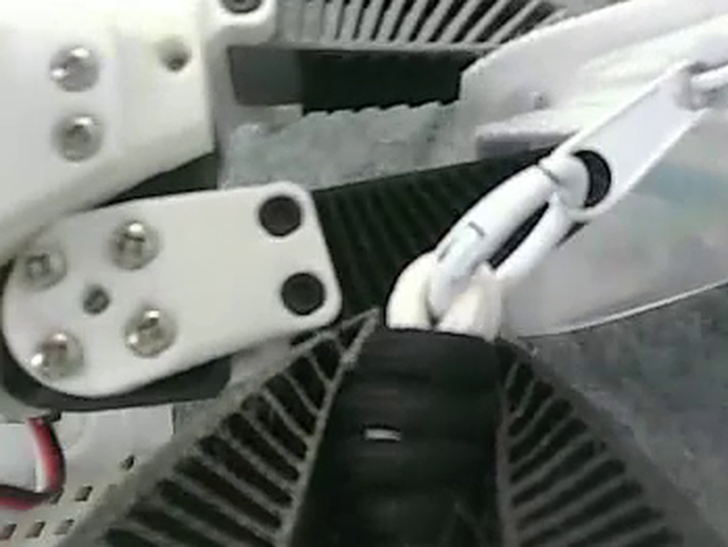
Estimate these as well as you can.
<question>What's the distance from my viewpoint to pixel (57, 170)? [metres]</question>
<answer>Approx. 0.138 m</answer>
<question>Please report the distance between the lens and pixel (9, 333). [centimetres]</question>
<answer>Approx. 14.2 cm</answer>
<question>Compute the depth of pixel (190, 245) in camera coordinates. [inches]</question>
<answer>Approx. 5.7 in</answer>
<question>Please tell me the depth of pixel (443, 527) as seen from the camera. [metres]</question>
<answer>Approx. 0.111 m</answer>
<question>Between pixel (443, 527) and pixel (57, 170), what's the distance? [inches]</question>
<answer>Approx. 2.9 in</answer>
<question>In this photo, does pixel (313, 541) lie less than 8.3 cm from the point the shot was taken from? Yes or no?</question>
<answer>No</answer>
